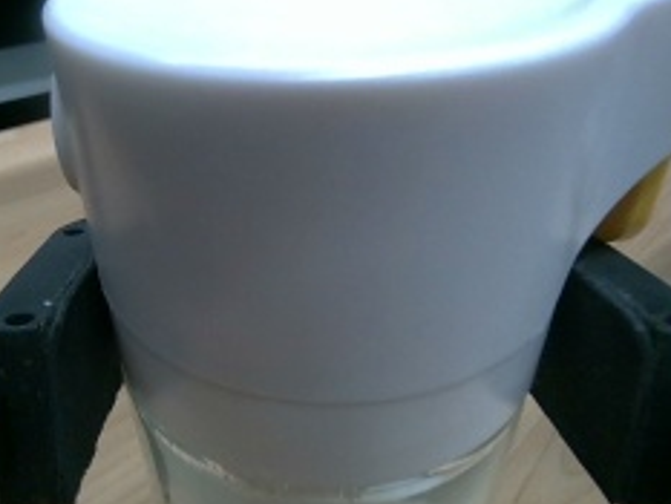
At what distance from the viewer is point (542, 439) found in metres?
0.23

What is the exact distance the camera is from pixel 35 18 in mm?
1746

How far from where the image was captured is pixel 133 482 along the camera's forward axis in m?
0.21

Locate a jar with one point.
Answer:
(335, 453)

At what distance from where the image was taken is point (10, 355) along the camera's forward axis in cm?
6.5

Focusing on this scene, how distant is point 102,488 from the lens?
205 millimetres

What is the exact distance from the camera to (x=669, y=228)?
1.195ft

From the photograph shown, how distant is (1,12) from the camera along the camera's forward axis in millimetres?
1659

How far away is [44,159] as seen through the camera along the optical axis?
16.47 inches
